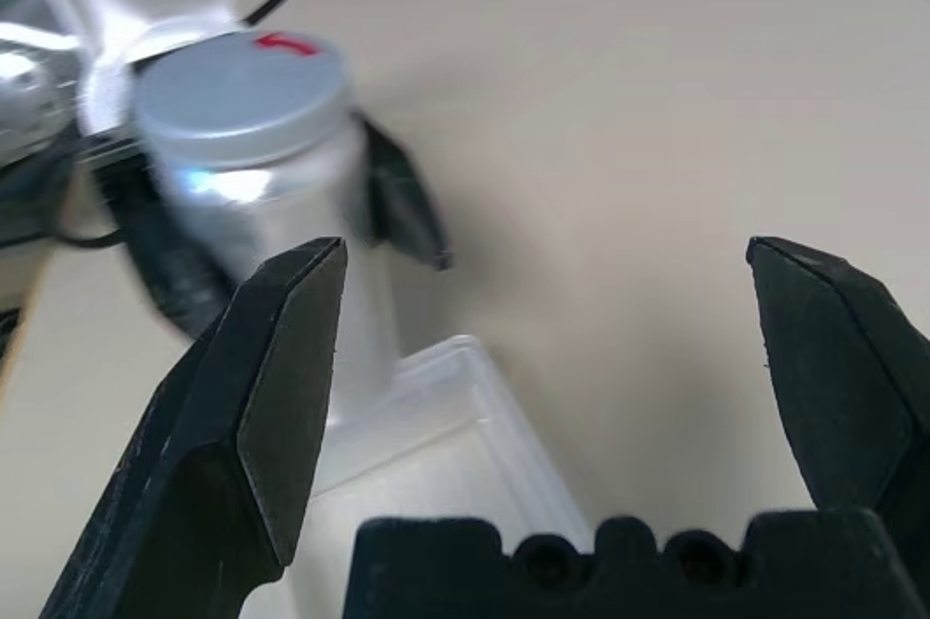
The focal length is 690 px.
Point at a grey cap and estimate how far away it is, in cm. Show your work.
Pixel: (248, 99)
Edge pixels: (138, 128), (345, 72)
Size in pixels = sqrt((345 - 138)^2 + (128 - 72)^2) = 214 px
Actual size ≈ 4.8 cm
Depth = focal length * actual size / size in pixels = 690 * 4.8 / 214 = 15.5 cm
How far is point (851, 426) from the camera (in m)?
0.088
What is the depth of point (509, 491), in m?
0.259
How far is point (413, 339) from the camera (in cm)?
31.9
